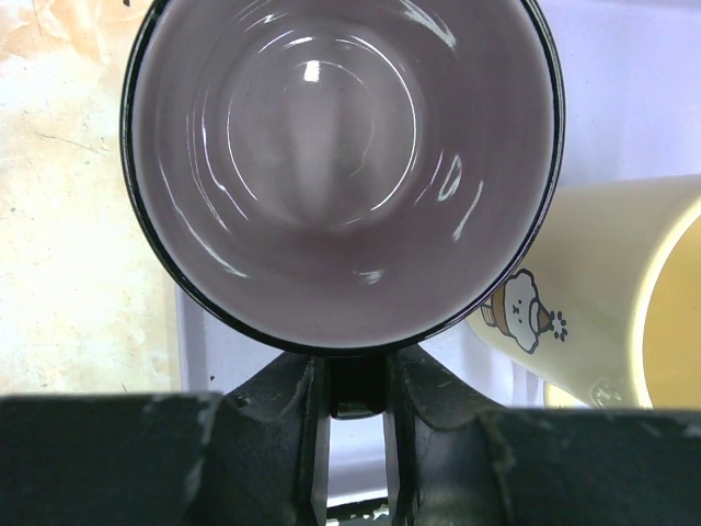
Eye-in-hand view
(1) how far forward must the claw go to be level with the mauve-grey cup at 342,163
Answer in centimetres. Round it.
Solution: 3
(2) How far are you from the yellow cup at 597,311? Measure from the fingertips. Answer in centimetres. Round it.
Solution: 7
